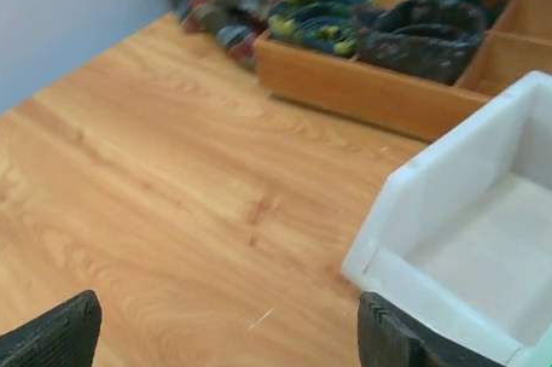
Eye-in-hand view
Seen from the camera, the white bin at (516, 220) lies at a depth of thirty-six centimetres.
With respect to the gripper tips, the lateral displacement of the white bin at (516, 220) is nineteen centimetres to the right.
